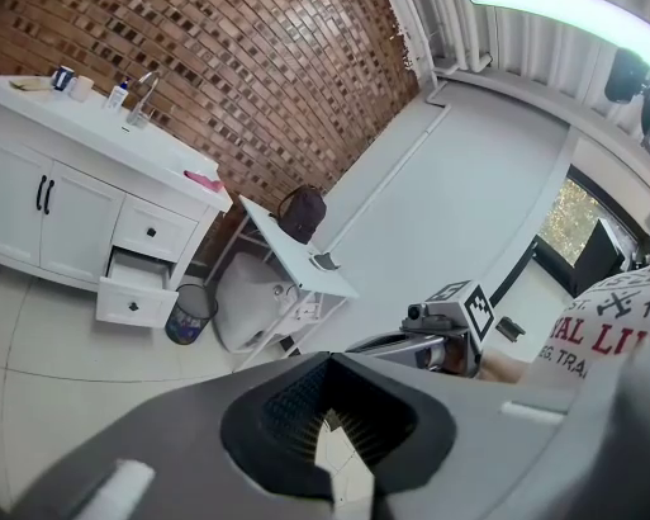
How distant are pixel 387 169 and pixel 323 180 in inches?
20.86

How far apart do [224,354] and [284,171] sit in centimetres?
128.3

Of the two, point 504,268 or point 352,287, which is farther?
point 352,287

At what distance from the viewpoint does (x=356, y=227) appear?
1.41m

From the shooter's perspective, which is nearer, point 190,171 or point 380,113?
point 190,171

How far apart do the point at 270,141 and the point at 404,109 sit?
52.61 inches

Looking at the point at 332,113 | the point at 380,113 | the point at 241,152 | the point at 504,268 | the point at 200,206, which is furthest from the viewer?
the point at 380,113

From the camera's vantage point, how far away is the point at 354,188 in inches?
60.06

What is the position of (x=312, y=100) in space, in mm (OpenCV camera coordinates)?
(-88, -1057, 1050)

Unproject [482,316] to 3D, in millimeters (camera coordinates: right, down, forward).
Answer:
(184, 67, 182)

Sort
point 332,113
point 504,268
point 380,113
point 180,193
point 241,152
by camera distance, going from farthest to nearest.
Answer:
1. point 380,113
2. point 332,113
3. point 241,152
4. point 504,268
5. point 180,193

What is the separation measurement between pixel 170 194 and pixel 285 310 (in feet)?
2.32

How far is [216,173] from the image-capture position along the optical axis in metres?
0.94

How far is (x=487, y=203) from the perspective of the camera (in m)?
0.96

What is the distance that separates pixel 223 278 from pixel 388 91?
1.98m

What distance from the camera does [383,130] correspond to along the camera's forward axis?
151.9 cm

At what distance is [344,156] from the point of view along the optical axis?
1.50m

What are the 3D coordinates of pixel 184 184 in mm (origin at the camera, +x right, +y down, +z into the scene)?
(-494, -264, 560)

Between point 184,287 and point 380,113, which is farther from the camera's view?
point 380,113

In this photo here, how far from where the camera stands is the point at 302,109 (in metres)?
1.06

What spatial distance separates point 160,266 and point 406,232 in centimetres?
141.5

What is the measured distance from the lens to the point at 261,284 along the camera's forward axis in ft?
3.19

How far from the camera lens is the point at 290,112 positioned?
1.04 meters
